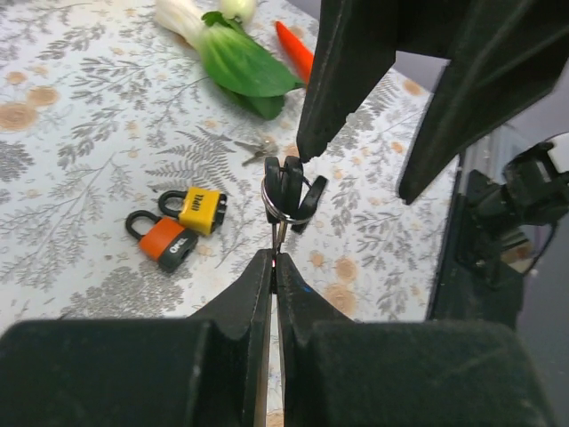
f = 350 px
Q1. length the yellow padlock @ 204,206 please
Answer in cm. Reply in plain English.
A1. The physical length of the yellow padlock @ 204,206 comes to roughly 7 centimetres.

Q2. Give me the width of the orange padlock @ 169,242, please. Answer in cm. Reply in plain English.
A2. The orange padlock @ 169,242 measures 4 centimetres across.

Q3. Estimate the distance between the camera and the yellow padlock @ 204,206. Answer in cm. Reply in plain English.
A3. The distance from the camera to the yellow padlock @ 204,206 is 36 centimetres.

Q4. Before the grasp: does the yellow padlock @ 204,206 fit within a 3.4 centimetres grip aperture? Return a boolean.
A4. False

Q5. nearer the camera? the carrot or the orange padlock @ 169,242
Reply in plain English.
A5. Depth-wise, of the carrot and the orange padlock @ 169,242, the nearer is the orange padlock.

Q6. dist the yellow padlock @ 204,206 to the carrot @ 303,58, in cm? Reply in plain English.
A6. The yellow padlock @ 204,206 and the carrot @ 303,58 sit about 31 centimetres from each other.

